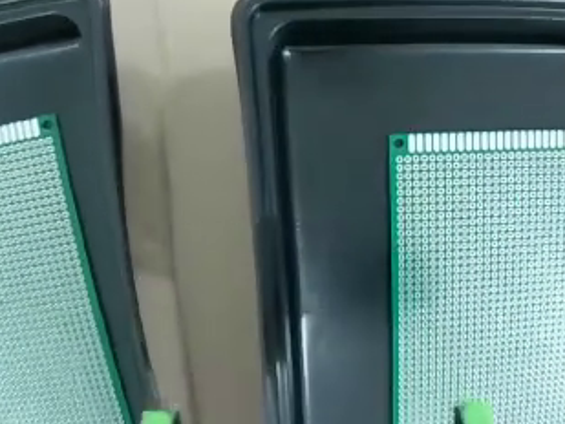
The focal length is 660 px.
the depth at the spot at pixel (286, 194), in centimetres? Around 19.3 centimetres.
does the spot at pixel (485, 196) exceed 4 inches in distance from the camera yes
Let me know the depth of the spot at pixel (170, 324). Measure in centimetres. Its depth is about 20.5 centimetres.
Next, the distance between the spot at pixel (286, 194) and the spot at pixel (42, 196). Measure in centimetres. 7.4 centimetres
